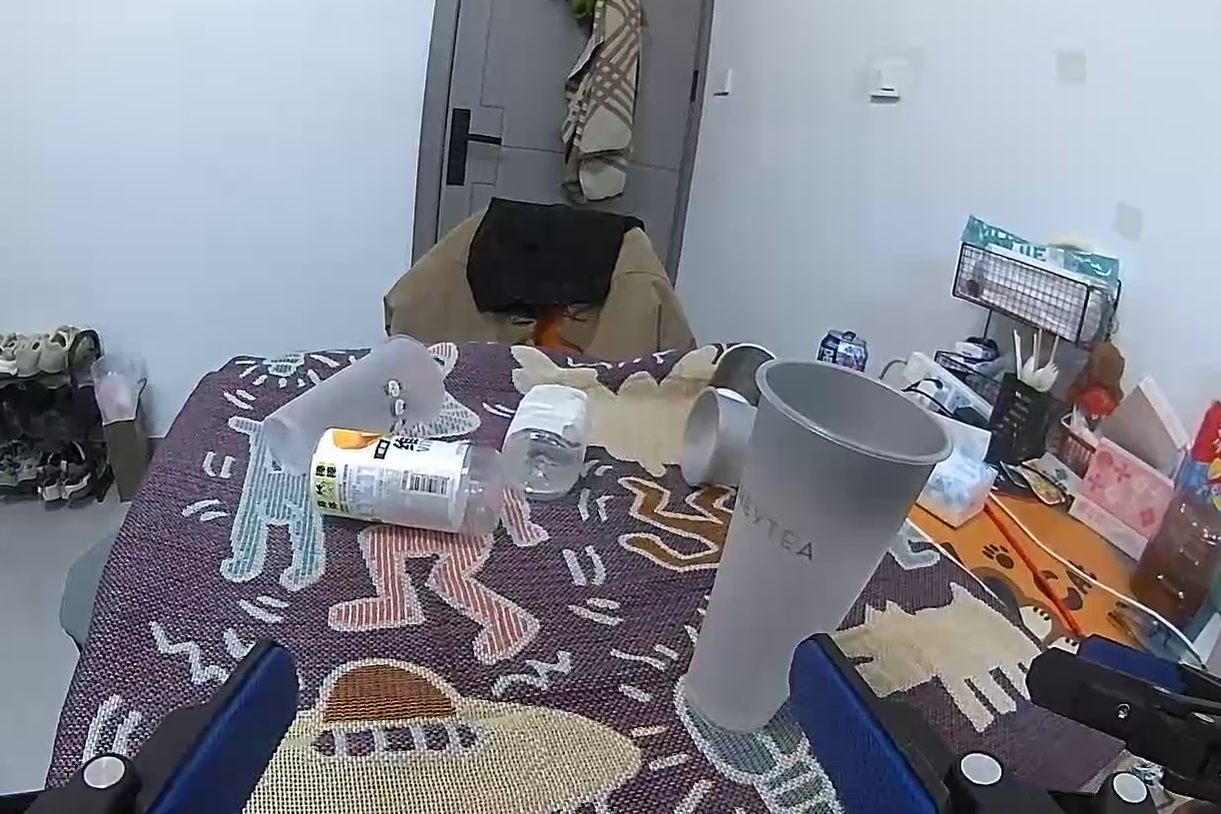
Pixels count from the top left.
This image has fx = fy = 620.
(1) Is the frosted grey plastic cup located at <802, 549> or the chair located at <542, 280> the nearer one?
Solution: frosted grey plastic cup
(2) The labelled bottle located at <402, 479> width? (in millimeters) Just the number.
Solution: 61
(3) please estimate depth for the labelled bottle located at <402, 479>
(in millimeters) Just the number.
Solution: 399
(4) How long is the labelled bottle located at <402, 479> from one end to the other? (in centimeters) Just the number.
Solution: 13.0
